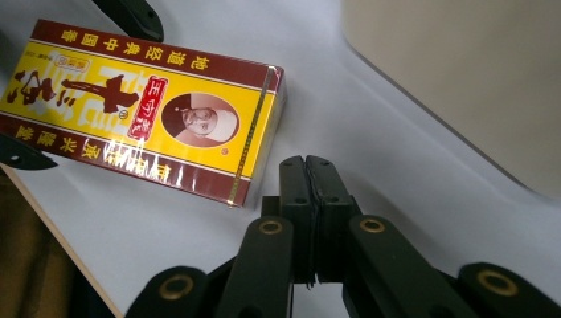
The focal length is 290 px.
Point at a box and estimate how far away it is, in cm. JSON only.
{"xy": [158, 111], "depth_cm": 11.8}
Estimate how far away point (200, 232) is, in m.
0.13
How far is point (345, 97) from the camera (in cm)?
13.9
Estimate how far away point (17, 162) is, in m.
0.10
